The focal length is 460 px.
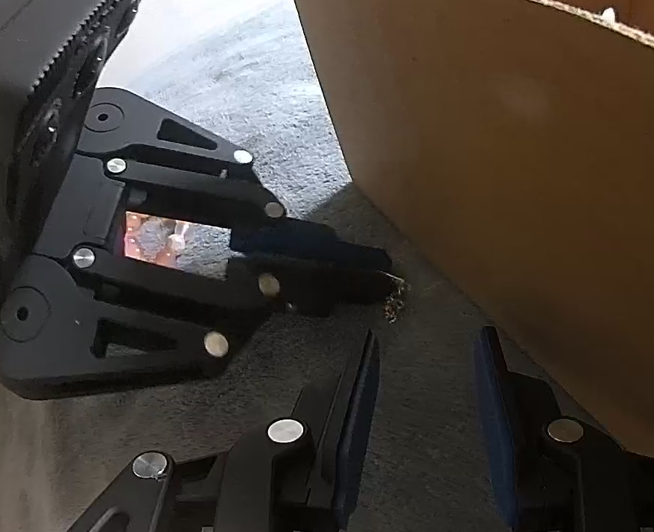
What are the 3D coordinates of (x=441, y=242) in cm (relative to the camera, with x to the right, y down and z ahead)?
(3.6, -0.7, 14.2)

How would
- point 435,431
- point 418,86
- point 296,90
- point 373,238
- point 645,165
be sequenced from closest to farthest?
point 645,165 → point 418,86 → point 435,431 → point 373,238 → point 296,90

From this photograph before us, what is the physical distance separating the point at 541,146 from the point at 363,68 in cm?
6.8

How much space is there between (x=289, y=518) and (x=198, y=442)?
91 mm

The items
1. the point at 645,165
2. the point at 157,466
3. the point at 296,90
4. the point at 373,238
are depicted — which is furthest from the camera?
the point at 296,90

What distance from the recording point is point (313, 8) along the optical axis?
0.415 feet

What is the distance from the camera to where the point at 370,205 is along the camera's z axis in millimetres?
195

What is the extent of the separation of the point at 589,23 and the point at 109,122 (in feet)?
0.547

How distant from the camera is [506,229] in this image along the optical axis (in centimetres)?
9.7

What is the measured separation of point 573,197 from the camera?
0.066 metres

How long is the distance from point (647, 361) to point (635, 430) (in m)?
0.033

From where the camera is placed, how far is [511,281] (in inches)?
4.36

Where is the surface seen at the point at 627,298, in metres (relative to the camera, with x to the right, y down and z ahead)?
(0.051, 0.006, 0.067)

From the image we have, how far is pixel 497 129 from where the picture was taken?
0.250 ft

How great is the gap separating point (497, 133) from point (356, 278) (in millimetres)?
90

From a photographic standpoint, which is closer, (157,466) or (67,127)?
(157,466)

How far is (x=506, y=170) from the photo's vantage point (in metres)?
0.081

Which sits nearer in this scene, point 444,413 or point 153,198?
point 444,413

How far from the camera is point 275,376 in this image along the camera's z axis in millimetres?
157

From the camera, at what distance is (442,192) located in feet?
0.392

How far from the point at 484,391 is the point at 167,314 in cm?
9.6

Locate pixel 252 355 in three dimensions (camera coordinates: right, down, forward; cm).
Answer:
(-2.8, 3.2, 16.5)

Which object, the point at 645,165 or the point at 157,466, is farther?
the point at 157,466
